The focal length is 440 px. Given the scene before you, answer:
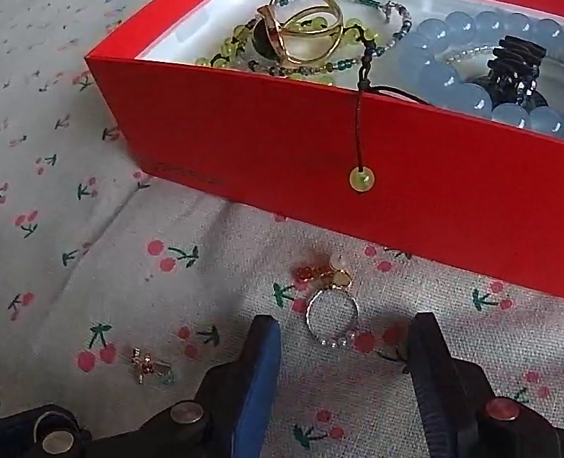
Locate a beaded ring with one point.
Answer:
(330, 316)

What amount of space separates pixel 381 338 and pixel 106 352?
86 mm

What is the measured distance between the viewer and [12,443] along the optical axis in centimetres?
10.9

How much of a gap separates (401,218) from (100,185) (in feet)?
0.402

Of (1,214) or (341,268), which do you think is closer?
(341,268)

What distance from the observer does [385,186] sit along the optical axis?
0.363 feet

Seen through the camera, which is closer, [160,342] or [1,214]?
[160,342]

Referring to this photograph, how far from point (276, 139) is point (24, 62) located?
0.839 ft

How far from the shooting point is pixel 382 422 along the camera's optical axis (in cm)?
10.5

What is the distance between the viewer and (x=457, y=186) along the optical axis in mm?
98

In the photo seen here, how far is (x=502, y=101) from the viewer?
10.5cm

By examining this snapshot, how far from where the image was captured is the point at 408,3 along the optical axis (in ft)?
0.477

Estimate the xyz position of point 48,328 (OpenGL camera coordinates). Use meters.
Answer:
(-0.085, -0.035, -0.140)

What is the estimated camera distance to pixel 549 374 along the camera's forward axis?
0.326ft

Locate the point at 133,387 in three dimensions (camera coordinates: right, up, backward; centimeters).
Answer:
(-4.6, -4.8, -12.4)

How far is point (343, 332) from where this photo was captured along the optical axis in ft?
0.400

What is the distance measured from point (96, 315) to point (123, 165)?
6.6 centimetres
